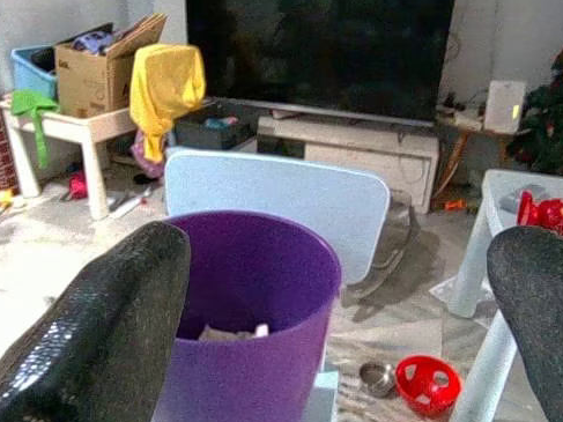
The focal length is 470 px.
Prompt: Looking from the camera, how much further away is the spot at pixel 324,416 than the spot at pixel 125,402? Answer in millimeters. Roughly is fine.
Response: Roughly 655 millimeters.

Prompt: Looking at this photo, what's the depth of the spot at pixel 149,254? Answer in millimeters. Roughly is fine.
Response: Roughly 81 millimeters.

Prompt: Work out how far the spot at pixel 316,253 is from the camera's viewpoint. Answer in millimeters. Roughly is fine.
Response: Roughly 625 millimeters.

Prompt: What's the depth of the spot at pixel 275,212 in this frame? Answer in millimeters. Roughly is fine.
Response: Roughly 757 millimeters.

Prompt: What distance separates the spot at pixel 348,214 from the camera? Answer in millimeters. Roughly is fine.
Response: Roughly 733 millimeters.

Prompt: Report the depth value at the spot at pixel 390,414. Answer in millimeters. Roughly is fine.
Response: Roughly 1047 millimeters.

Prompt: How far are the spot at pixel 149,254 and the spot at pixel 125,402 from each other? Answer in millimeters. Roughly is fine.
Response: Roughly 24 millimeters.

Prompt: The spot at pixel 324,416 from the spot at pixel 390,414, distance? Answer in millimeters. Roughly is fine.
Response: Roughly 395 millimeters.

